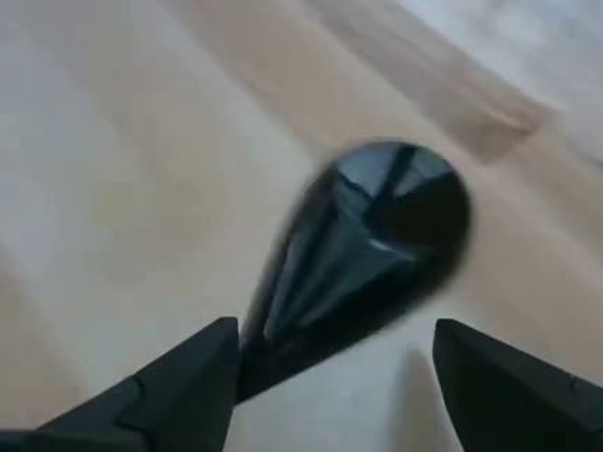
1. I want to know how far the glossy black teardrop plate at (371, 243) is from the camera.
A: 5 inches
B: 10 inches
A
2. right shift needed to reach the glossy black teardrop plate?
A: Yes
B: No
A
